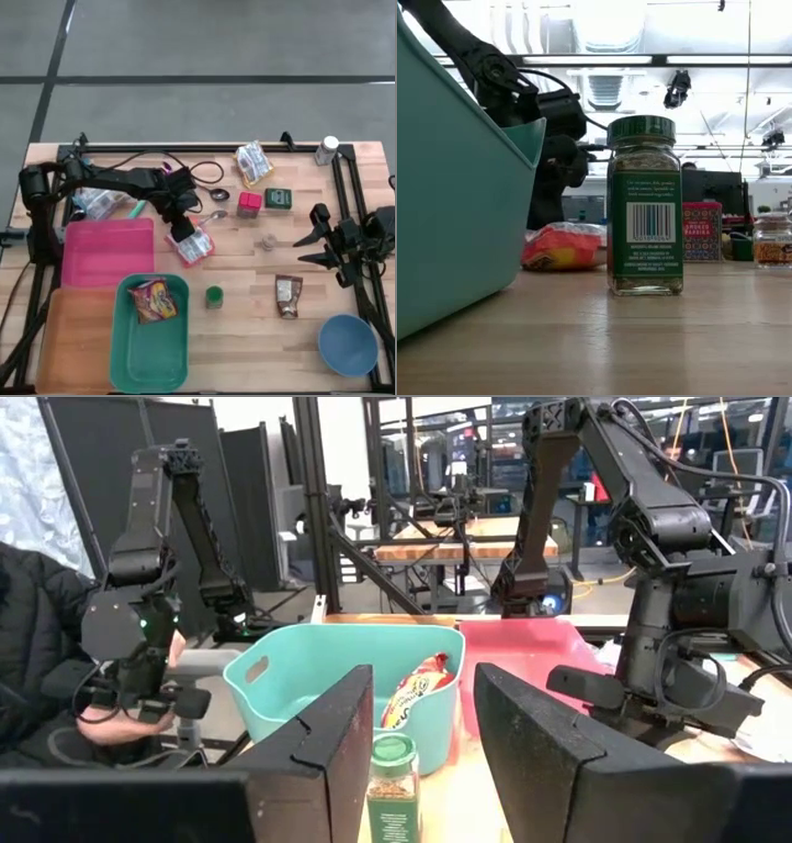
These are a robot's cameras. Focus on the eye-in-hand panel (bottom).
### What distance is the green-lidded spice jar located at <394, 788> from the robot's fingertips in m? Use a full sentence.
Right now, the green-lidded spice jar located at <394, 788> is 0.245 m from the gripper tips.

